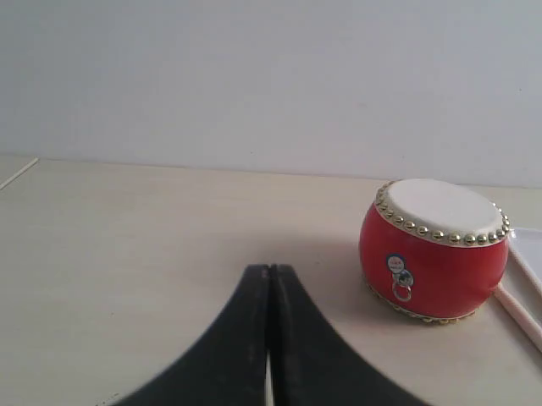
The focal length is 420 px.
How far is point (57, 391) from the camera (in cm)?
31.8
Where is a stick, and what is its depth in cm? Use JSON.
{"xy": [518, 315], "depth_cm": 42.2}
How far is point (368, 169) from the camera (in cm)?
69.6
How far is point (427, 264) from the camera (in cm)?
37.0
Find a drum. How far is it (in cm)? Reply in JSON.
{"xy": [432, 250], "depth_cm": 36.6}
